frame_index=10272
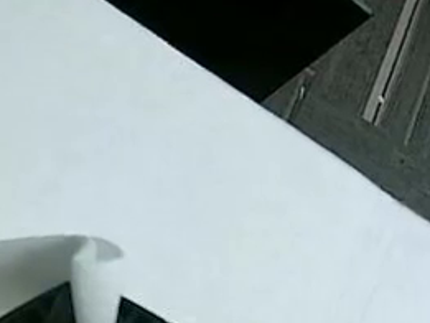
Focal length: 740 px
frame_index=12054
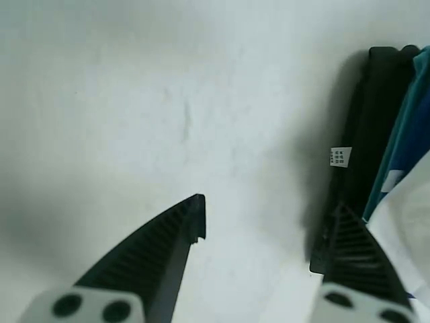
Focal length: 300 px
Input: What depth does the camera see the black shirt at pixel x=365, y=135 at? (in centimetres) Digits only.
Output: 20.0
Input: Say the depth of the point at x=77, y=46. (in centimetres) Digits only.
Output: 20.5
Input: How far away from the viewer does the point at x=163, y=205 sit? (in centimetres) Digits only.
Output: 23.7
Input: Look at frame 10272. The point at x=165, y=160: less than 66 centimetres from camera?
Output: Yes.
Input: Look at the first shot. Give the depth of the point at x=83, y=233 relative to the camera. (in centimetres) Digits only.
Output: 33.4
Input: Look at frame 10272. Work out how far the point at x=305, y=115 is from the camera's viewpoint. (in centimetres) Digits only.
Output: 131.6
